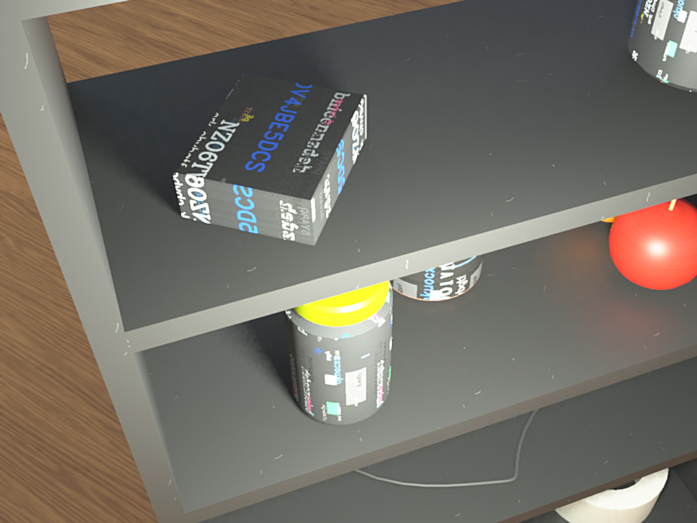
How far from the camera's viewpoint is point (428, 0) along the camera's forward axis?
151.6 centimetres

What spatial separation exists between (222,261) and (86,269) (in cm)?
7.4

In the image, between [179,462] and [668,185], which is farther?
[179,462]

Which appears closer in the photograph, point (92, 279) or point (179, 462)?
point (92, 279)

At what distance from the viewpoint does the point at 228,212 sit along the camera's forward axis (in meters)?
0.39

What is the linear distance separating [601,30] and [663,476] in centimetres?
46.2

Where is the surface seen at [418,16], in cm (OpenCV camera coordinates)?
(4.4, -15.3, 52.9)

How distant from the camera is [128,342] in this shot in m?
0.36

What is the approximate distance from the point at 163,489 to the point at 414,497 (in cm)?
26.2

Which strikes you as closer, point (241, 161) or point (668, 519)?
point (241, 161)

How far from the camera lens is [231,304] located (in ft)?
1.21

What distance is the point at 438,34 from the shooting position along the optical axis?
20.25 inches

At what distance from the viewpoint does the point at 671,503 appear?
0.83m

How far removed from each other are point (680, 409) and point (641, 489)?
115mm

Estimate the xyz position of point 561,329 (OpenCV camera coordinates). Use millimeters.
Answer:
(142, 45, 563)

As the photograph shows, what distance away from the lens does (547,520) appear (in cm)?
81.6

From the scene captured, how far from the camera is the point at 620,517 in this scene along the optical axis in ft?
2.57
